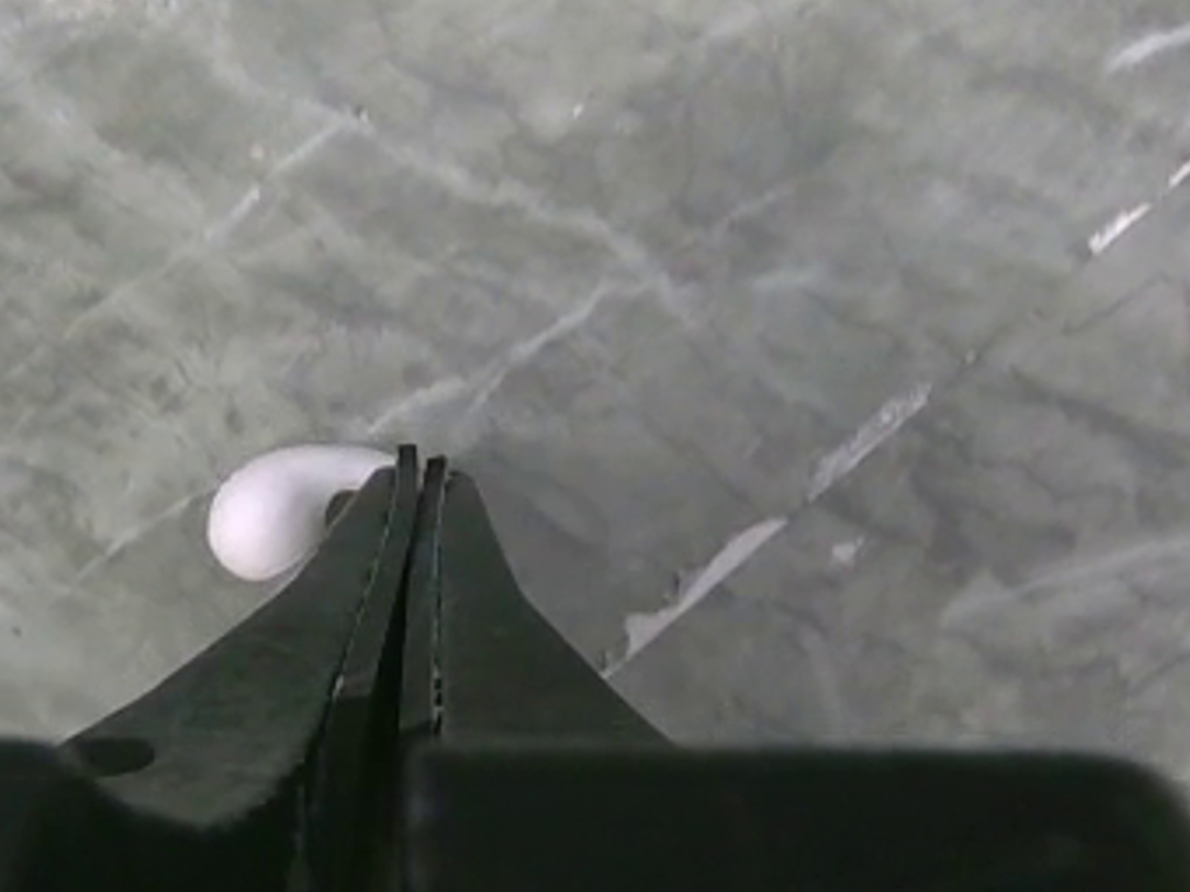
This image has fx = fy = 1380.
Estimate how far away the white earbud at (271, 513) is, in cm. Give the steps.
Actual size ≈ 1.8 cm
Opposite edges: (224, 567), (330, 446)
Size in pixels = √((330 - 224)² + (567 - 446)²) = 161 px
Depth = focal length × actual size / size in pixels = 1380 × 1.8 / 161 = 15.4 cm
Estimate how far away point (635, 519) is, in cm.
15.7
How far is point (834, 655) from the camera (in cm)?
15.9
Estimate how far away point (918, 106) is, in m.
0.143
